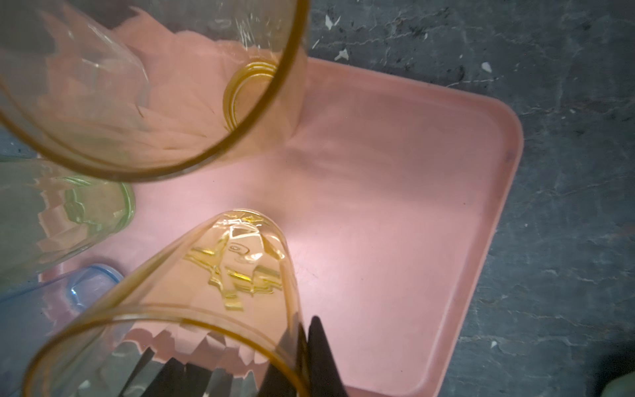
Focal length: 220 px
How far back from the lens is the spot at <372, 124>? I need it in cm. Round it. 18 cm
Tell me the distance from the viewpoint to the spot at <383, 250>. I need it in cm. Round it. 20 cm
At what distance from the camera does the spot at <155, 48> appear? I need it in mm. 178 mm
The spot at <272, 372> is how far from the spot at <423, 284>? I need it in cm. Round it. 18 cm
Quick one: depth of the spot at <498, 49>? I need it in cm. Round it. 17 cm
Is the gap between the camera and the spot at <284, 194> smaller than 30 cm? yes
